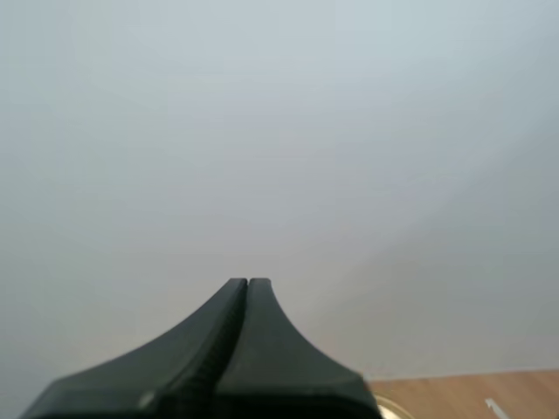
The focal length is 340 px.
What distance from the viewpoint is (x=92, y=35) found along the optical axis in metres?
0.458

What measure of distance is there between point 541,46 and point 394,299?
42.3 centimetres

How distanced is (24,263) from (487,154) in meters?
0.711

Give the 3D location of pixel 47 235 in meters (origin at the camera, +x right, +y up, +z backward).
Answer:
(-0.354, -0.040, -0.500)

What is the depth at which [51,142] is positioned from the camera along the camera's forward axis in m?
0.480

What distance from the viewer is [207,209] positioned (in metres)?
0.501

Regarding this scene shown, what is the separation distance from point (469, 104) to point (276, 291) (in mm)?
396

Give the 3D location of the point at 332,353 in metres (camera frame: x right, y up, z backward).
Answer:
(0.075, -0.233, -0.545)

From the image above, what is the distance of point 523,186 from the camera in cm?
50.8

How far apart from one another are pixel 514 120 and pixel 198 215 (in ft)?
1.585

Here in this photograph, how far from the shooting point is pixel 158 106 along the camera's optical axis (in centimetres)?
47.5

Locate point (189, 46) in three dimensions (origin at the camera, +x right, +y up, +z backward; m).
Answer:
(-0.132, 0.223, -0.464)

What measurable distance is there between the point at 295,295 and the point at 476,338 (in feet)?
0.999

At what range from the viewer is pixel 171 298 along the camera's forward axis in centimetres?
52.3

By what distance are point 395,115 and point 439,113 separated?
0.214ft

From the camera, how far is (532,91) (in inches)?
19.12

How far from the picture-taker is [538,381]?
0.527 meters

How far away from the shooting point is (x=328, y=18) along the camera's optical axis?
463mm
